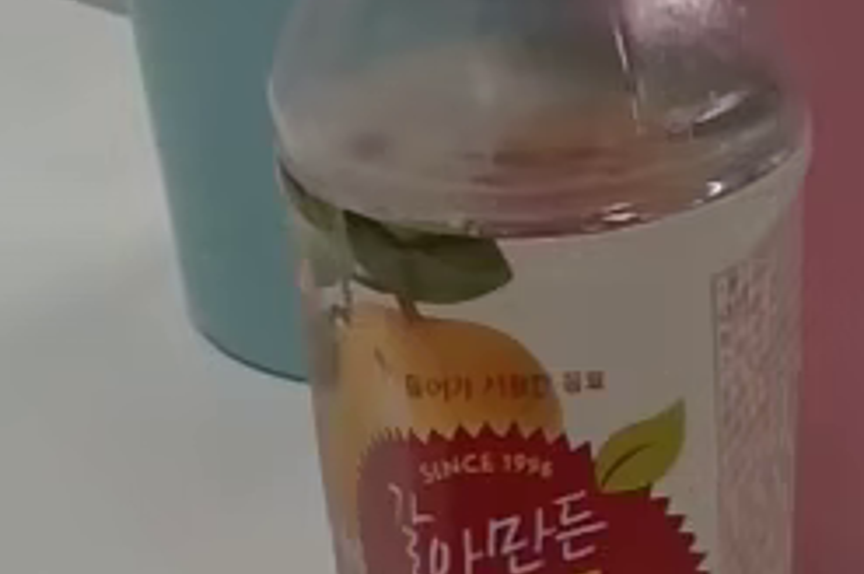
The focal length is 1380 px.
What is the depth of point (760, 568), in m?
0.18
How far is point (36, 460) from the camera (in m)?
0.35
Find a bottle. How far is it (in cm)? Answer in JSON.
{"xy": [540, 166], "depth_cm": 14.6}
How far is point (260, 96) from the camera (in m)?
0.34
